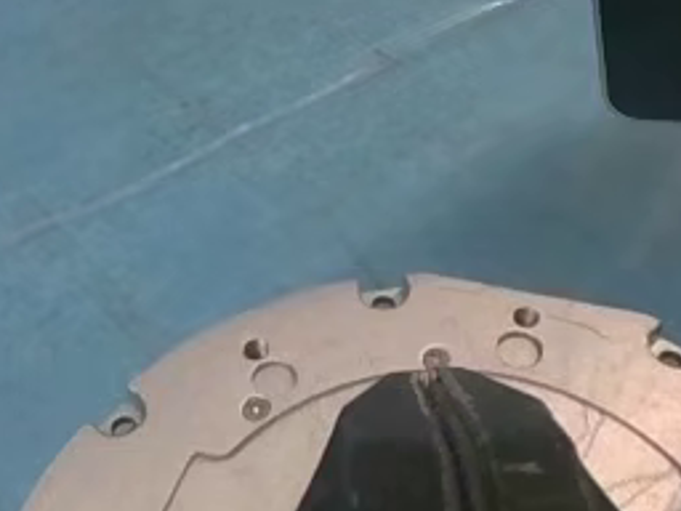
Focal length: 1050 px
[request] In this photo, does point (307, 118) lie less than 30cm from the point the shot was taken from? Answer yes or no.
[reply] yes
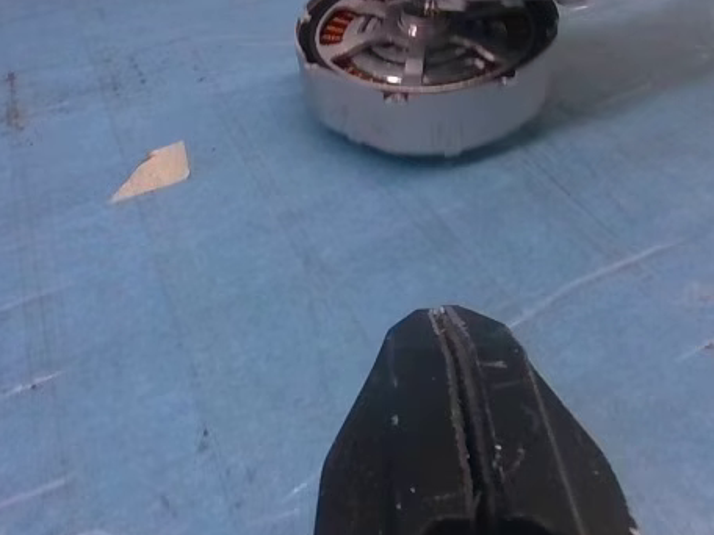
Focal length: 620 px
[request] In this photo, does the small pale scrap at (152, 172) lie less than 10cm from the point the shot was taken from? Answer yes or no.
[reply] no
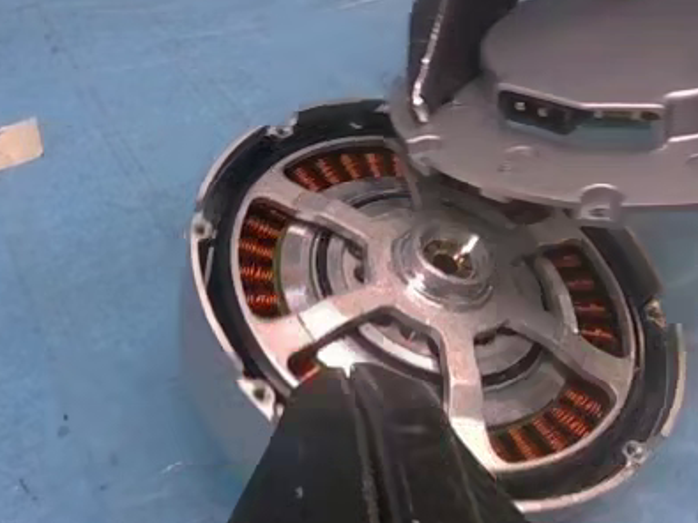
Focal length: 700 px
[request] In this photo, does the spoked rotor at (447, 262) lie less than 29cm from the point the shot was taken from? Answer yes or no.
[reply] yes
